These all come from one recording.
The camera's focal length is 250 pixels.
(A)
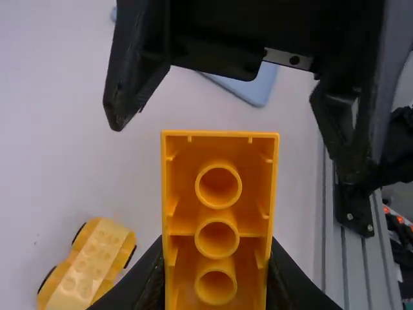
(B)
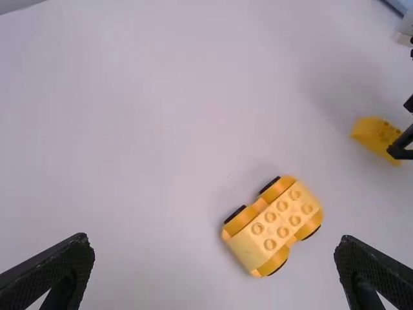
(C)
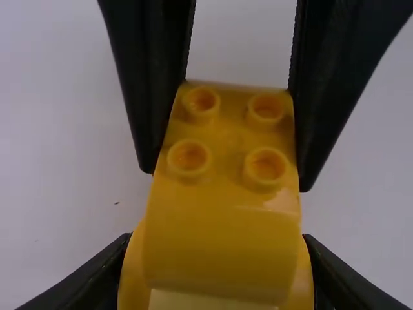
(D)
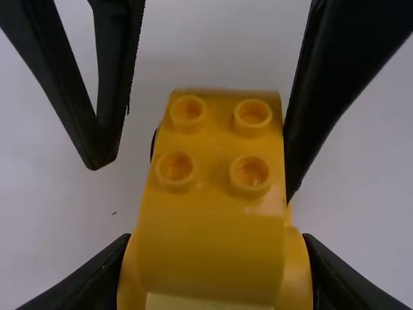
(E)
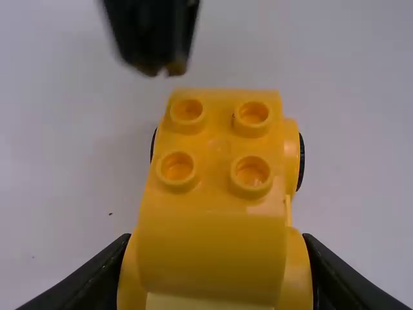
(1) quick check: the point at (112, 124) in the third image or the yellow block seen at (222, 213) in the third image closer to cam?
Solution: yellow block seen at (222, 213) in the third image
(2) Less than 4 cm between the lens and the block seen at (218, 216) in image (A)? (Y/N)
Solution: N
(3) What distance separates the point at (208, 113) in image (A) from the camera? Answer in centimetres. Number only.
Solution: 46.9
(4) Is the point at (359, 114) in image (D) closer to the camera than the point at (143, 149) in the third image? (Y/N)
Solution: N
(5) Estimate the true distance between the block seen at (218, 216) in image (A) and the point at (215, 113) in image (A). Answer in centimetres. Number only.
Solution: 41.1
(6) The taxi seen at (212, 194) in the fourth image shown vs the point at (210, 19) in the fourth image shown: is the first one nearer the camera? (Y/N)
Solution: Y
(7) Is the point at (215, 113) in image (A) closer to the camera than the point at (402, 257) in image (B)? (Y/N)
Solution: N
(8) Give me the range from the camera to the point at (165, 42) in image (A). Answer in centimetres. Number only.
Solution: 12.1
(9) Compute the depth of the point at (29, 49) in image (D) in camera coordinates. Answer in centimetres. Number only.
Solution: 6.8
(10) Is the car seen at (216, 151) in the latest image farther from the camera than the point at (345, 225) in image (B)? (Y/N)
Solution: N
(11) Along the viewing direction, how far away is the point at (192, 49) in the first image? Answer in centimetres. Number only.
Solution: 13.6
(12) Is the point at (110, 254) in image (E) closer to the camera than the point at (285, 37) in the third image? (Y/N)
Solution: Y
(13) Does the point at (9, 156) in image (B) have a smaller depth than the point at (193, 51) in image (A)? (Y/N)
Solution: N
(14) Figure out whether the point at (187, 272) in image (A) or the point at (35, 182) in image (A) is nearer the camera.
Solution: point at (187, 272) in image (A)
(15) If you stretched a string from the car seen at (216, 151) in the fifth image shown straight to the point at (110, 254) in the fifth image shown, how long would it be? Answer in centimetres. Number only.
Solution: 4.4
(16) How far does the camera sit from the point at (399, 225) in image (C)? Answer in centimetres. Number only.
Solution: 11.2
